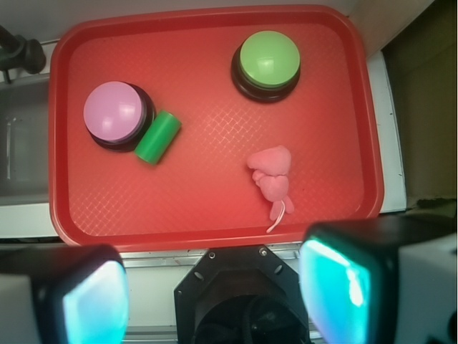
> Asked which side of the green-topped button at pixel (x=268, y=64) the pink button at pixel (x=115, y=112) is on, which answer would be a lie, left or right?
Right
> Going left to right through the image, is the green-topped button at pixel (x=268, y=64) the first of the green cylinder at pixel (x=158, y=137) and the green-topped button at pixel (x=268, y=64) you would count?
No
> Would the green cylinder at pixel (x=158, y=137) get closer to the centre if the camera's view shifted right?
No
